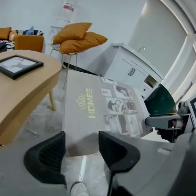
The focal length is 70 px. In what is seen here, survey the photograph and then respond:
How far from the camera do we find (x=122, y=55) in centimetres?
81.9

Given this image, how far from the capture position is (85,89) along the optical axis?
0.123 metres

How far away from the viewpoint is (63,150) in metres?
0.074

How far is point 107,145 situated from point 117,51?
975 millimetres

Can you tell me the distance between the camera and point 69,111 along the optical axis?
9.9 centimetres

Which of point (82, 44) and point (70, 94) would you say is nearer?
point (70, 94)

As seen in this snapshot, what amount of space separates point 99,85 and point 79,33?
0.772 m

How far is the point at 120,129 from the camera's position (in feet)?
0.419

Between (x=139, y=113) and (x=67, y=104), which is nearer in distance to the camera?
(x=67, y=104)

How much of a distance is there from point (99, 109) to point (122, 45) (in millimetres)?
919

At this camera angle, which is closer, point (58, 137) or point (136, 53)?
point (58, 137)

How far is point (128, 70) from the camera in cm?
93.6

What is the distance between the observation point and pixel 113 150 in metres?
0.071

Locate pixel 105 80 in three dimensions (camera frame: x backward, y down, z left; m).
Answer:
(-0.153, -0.038, -0.016)

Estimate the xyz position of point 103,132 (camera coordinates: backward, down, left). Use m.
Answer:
(-0.089, 0.046, -0.009)

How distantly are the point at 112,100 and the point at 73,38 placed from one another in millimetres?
800

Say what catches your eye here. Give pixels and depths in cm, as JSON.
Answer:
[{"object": "book", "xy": [97, 108], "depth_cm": 12.1}]

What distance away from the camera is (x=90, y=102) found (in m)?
0.119
